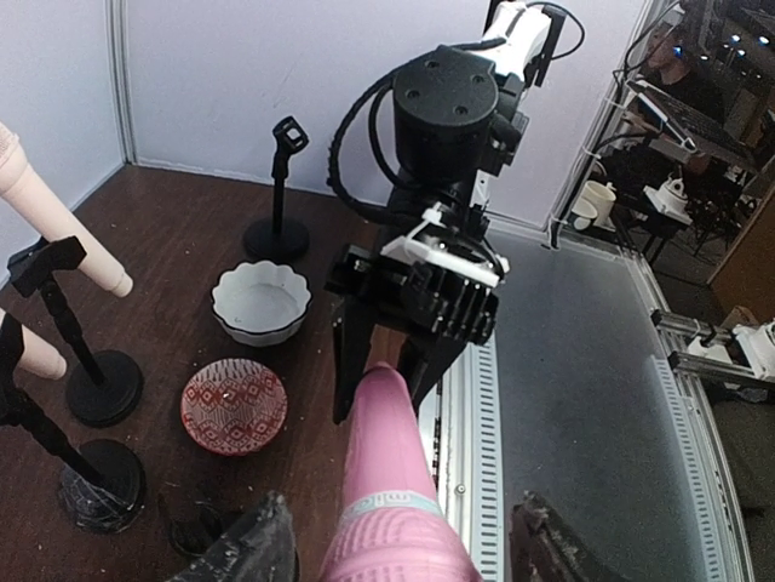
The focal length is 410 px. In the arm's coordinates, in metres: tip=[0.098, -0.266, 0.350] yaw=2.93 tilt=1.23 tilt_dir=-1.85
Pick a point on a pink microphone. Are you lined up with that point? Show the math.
Pink microphone: at (61, 221)
Spot straight below the gripper: (401, 517)
Gap right in the image ≈ -0.282 m
Gap up in the image ≈ 0.204 m
Image right, in the arm's axes = (cos(yaw), sin(yaw)) = (cos(2.93), sin(2.93)) = (-0.978, 0.210)
Image up, in the arm's axes = (-sin(yaw), cos(yaw)) = (-0.210, -0.978)
Move = gap right · image right + gap up · image up = -0.282 · (-0.978, 0.210) + 0.204 · (-0.210, -0.978) = (0.233, -0.259) m
New position = tip + move = (0.098, -0.266) + (0.233, -0.259) = (0.331, -0.525) m
Length of the move = √(0.233² + (-0.259)²) = 0.348 m
Lined up (within 0.02 m)? 0.348 ≥ 0.02, so no
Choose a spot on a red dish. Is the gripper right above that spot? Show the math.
Red dish: at (235, 403)
Spot straight below the gripper: (401, 517)
Gap right in the image ≈ -0.142 m
Gap up in the image ≈ 0.207 m
Image right, in the arm's axes = (cos(yaw), sin(yaw)) = (cos(2.93), sin(2.93)) = (-0.978, 0.210)
Image up, in the arm's axes = (-sin(yaw), cos(yaw)) = (-0.210, -0.978)
Move = gap right · image right + gap up · image up = -0.142 · (-0.978, 0.210) + 0.207 · (-0.210, -0.978) = (0.095, -0.232) m
New position = tip + move = (0.098, -0.266) + (0.095, -0.232) = (0.193, -0.498) m
Length of the move = √(0.095² + (-0.232)²) = 0.251 m
Lined up (within 0.02 m)? 0.251 ≥ 0.02, so no
